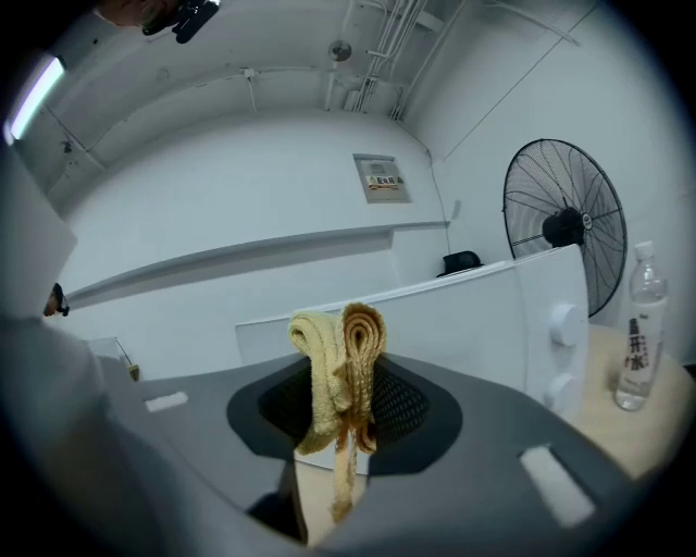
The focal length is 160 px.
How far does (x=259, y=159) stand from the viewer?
108.3 centimetres

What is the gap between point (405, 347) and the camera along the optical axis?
140 millimetres

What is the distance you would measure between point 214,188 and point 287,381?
150.8 cm

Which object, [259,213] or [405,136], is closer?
[259,213]

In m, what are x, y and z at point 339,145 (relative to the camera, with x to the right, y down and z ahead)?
(-0.089, -1.174, 1.283)

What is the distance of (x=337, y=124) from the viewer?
4.391 ft

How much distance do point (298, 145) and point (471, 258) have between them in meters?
1.77

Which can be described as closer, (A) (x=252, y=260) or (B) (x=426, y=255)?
(A) (x=252, y=260)

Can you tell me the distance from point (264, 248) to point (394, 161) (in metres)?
1.46

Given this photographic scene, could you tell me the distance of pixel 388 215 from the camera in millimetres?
1245

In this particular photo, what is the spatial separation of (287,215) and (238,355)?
1034 millimetres

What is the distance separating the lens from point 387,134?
146.6cm

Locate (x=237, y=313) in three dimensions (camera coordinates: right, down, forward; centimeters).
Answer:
(-78.4, 28.4, 100.8)

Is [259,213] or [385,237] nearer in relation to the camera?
[259,213]

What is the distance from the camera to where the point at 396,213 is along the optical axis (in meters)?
1.27

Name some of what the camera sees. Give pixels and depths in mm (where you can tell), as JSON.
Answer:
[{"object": "knobs", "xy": [562, 321]}, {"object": "small framed wall sign", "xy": [382, 178], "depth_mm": 1352}, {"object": "clear plastic bottle", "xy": [634, 342]}]

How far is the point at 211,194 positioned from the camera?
0.95 metres

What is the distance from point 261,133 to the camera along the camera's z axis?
3.711 feet
